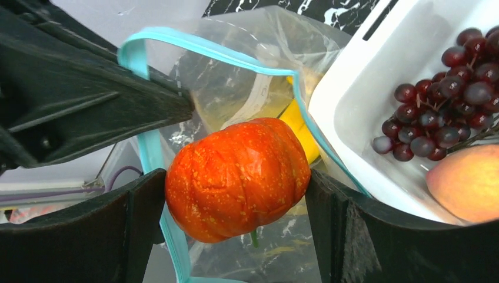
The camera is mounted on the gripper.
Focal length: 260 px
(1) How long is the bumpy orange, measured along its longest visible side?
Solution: 7.2 centimeters
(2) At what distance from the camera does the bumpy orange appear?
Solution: 10.7 centimeters
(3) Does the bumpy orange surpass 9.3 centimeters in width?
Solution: nope
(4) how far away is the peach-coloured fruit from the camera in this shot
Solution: 21.7 centimeters
